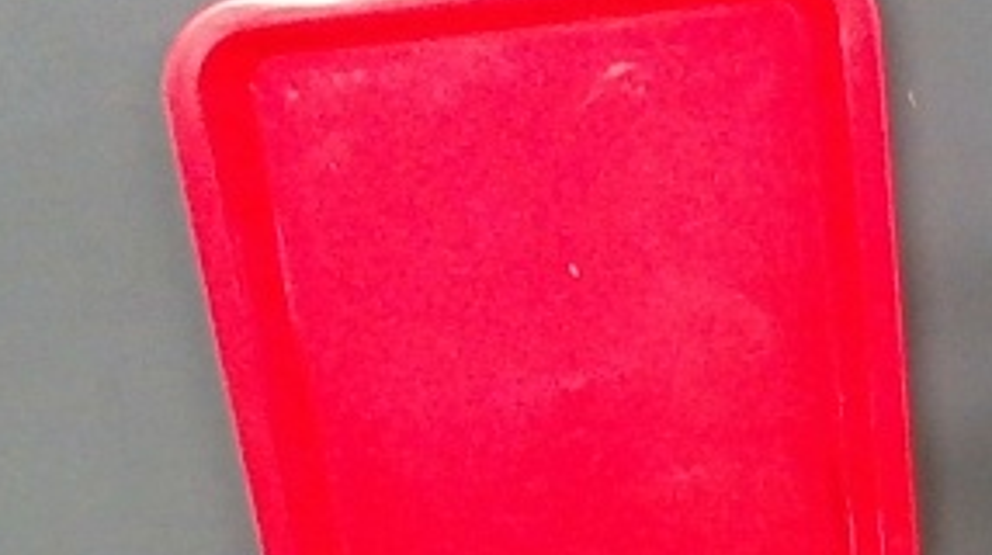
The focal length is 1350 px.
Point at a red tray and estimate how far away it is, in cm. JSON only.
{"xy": [542, 223], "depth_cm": 53.1}
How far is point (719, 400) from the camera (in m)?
0.55
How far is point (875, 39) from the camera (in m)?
0.49
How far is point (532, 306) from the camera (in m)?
0.54
